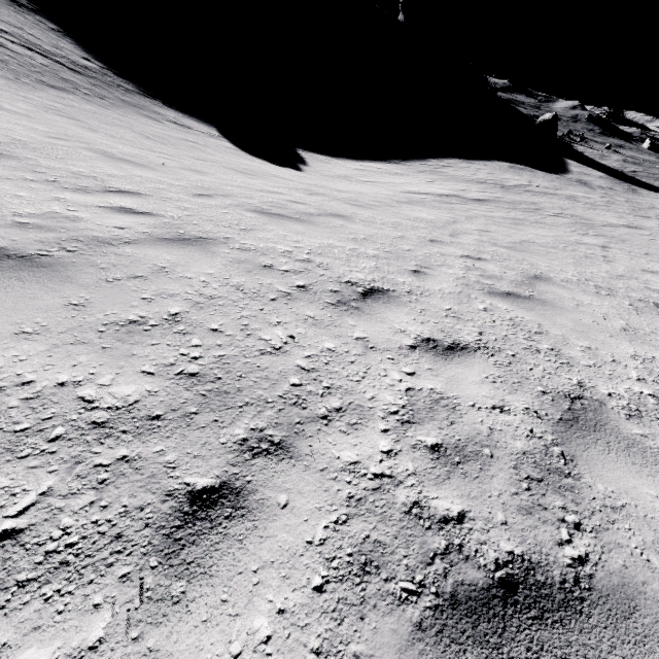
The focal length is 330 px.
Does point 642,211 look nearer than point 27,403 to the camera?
No

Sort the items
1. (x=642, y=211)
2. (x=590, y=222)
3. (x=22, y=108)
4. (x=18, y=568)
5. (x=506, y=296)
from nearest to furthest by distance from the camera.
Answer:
(x=18, y=568)
(x=506, y=296)
(x=22, y=108)
(x=590, y=222)
(x=642, y=211)

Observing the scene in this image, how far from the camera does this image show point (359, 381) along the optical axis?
2.40 m

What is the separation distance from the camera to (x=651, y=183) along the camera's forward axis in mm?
43125

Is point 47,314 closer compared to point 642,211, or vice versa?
point 47,314

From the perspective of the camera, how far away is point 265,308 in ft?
9.53

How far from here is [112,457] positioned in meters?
1.51

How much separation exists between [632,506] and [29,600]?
290 centimetres

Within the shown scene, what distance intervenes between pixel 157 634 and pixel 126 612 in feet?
0.43

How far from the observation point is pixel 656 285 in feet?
23.8

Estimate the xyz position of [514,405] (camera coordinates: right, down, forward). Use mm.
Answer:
(1423, 583, 2537)

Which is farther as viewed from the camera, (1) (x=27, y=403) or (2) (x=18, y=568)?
(1) (x=27, y=403)

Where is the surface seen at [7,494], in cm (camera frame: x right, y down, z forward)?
(-126, 65, 129)

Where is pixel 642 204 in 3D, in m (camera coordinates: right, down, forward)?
(28.29, -11.33, 29.83)

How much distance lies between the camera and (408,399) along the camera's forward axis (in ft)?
7.68

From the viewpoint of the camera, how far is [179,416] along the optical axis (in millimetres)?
1780

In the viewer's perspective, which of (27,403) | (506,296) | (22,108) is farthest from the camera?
(22,108)

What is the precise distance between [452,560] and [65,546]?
1.56m

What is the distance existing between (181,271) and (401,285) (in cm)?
253

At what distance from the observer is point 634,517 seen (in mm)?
1872

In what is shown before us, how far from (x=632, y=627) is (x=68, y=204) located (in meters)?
5.74

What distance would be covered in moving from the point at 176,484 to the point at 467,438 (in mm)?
1713

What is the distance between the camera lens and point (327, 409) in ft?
6.88
